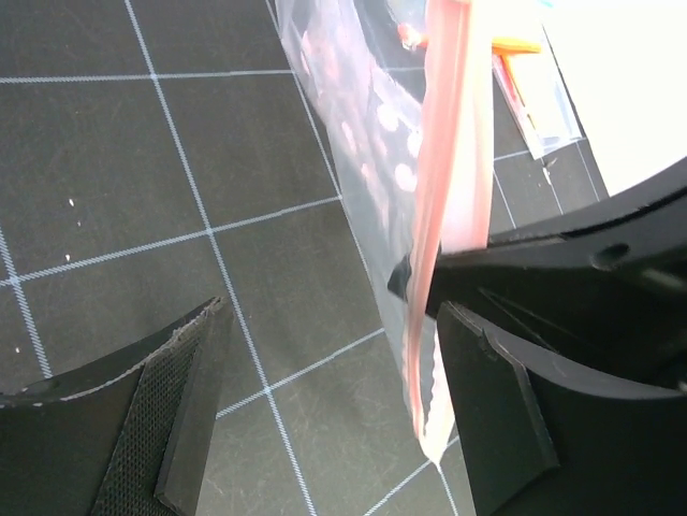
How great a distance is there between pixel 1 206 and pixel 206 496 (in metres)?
0.189

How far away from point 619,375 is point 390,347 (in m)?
0.216

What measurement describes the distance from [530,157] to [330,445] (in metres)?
0.400

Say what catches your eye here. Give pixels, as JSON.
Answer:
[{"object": "zipper", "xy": [447, 215]}]

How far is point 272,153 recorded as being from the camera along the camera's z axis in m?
0.307

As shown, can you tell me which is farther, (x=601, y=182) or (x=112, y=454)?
(x=601, y=182)

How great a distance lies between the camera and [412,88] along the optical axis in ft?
1.329

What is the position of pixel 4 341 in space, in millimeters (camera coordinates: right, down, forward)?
(-165, 39, 203)

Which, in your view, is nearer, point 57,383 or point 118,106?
point 57,383

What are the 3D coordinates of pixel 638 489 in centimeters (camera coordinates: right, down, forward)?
(4.0, 3.1, 5.7)

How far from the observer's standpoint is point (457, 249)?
14.9 centimetres

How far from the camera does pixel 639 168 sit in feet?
1.943

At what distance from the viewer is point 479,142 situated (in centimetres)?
12.0

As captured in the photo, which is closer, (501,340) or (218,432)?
(501,340)

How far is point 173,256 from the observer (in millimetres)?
254

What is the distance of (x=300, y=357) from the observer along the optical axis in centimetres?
28.5

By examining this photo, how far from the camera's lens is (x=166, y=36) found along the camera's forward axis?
282mm

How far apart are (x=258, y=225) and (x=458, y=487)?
0.846ft
